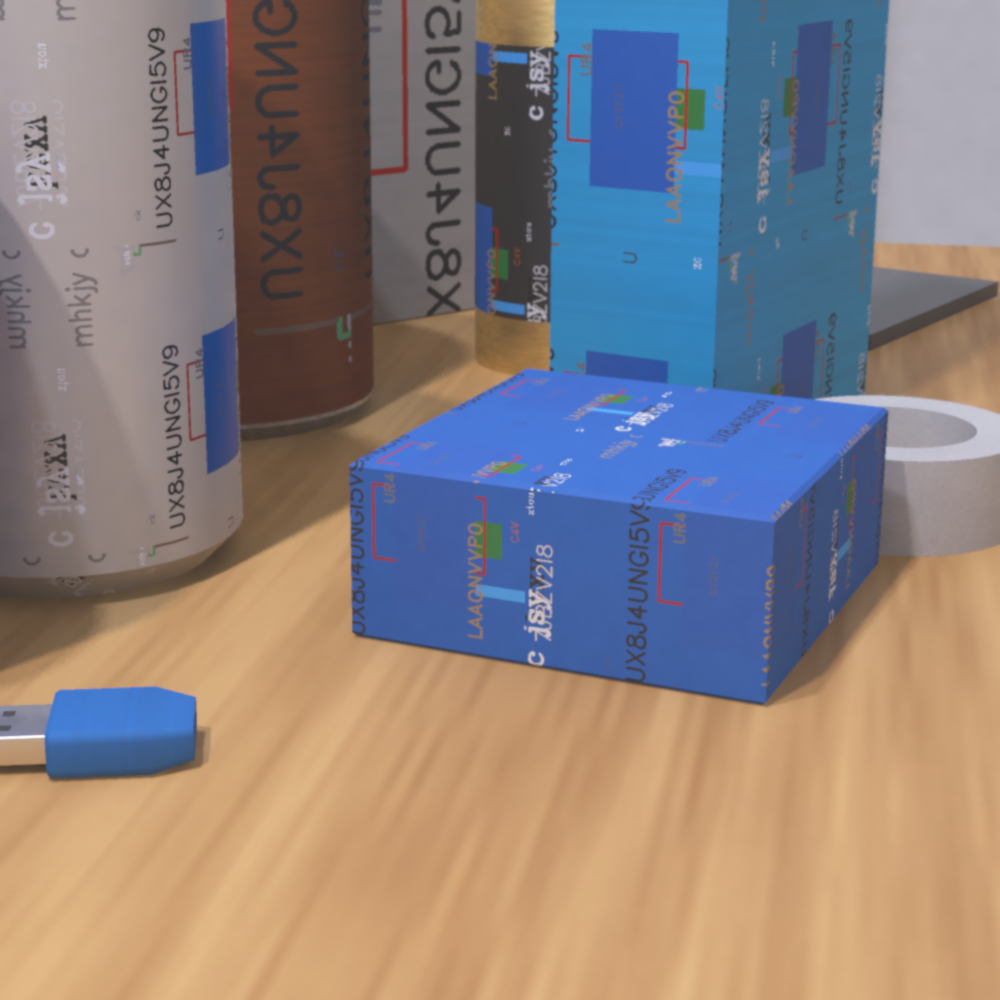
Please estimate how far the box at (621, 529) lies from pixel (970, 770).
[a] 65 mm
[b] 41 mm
a

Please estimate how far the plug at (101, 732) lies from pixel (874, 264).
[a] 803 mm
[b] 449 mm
b

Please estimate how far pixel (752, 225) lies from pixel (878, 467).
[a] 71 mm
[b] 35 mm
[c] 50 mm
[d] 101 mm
a

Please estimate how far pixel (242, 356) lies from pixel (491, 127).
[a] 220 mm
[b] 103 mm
b

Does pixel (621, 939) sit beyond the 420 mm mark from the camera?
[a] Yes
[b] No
b

